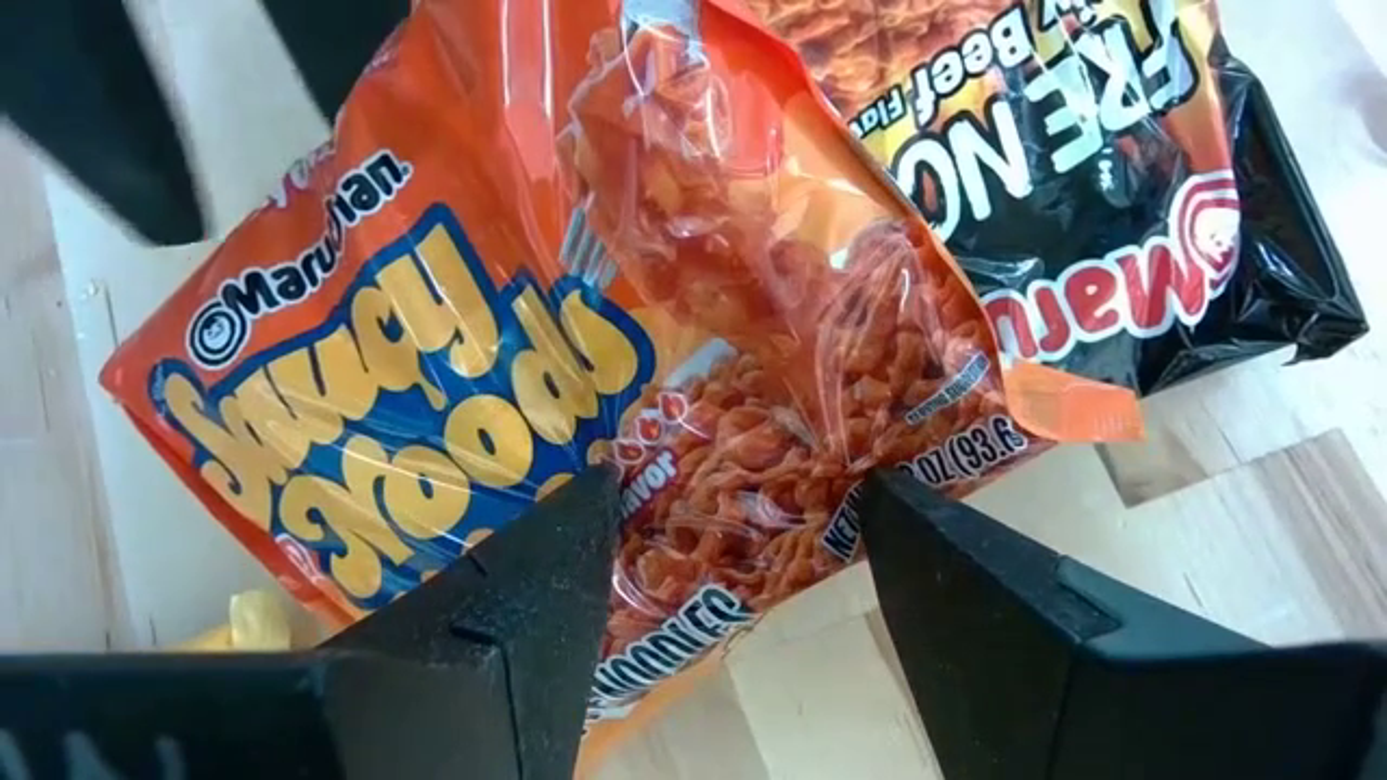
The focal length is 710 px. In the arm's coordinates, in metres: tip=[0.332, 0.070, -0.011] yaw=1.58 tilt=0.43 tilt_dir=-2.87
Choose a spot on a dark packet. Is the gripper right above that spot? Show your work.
Dark packet: pixel (1128, 198)
Where the gripper would land: (759, 509)
Offset right in the image ≈ 0.053 m
Offset up in the image ≈ 0.047 m
Image right, in the arm's axes = (cos(yaw), sin(yaw)) = (cos(1.58), sin(1.58)) = (-0.009, 1.000)
Image up, in the arm's axes = (-sin(yaw), cos(yaw)) = (-1.000, -0.009)
Move = offset right * image right + offset up * image up = 0.053 * (-0.009, 1.000) + 0.047 * (-1.000, -0.009) = (-0.047, 0.053) m
Target = tip + move = (0.332, 0.070) + (-0.047, 0.053) = (0.285, 0.123) m
Length of the move = sqrt((-0.047)^2 + 0.053^2) = 0.071 m
Lined up (within 0.02 m)? 0.071 >= 0.02, so no
